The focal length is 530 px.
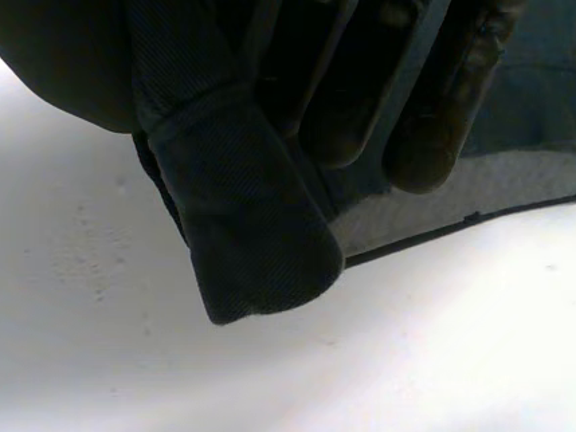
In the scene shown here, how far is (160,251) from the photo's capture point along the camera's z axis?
17.3 centimetres

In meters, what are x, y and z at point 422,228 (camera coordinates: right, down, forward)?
(0.054, 0.005, 0.220)

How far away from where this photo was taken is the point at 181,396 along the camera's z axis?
6.77 inches

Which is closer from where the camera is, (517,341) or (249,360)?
(249,360)

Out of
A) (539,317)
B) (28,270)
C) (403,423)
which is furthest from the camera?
(539,317)

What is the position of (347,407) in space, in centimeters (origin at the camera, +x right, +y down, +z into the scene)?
(2.1, 6.8, 19.5)

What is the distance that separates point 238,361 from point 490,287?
115 millimetres

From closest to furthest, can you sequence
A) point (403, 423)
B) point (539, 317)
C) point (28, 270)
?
point (28, 270) → point (403, 423) → point (539, 317)

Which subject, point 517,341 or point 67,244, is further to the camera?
point 517,341

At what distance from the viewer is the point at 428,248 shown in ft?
0.721

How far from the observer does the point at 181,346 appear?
0.173 meters

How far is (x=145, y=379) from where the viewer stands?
0.168 meters

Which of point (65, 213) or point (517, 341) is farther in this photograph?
point (517, 341)

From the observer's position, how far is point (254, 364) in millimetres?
183

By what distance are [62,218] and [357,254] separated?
0.108 metres

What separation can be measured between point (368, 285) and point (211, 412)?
0.073 metres

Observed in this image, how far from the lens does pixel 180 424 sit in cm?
17.1

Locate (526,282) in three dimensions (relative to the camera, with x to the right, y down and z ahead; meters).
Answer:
(0.104, 0.029, 0.239)

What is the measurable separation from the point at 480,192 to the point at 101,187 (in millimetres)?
153

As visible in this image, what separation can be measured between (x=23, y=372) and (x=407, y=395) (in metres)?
0.135

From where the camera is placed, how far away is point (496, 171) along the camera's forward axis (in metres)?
0.228

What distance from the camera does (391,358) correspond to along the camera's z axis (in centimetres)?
20.5

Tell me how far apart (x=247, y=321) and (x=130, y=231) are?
5.0 cm
